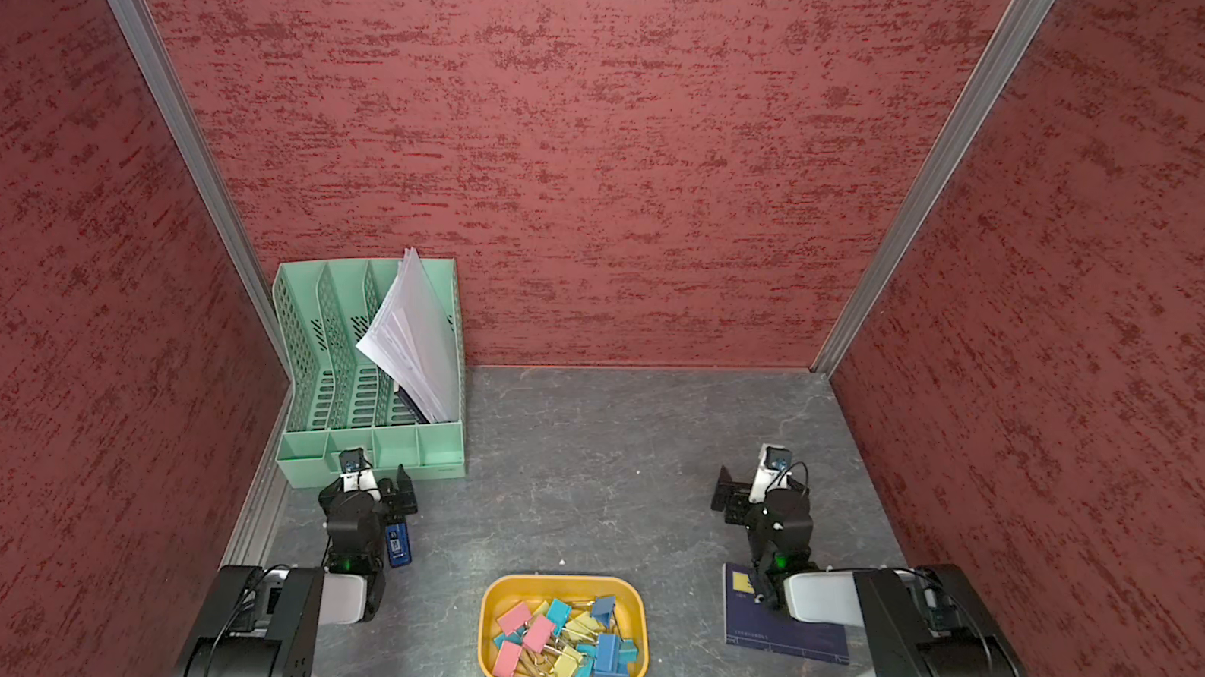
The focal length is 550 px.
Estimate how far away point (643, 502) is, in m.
1.018
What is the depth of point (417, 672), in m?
0.830
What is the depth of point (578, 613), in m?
0.859
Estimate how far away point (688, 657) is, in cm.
84.7
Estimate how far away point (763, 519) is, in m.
0.745
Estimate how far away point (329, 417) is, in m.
1.037
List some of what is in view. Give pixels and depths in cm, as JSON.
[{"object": "pale yellow binder clip", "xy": [581, 628], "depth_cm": 84.7}, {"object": "yellow binder clip", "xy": [564, 666], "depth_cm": 80.4}, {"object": "teal binder clip", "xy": [557, 615], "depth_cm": 84.2}, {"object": "yellow plastic storage box", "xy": [631, 592], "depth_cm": 84.7}, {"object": "green file organizer", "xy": [341, 402], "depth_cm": 111.1}, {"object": "white paper stack", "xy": [412, 335], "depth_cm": 95.6}]
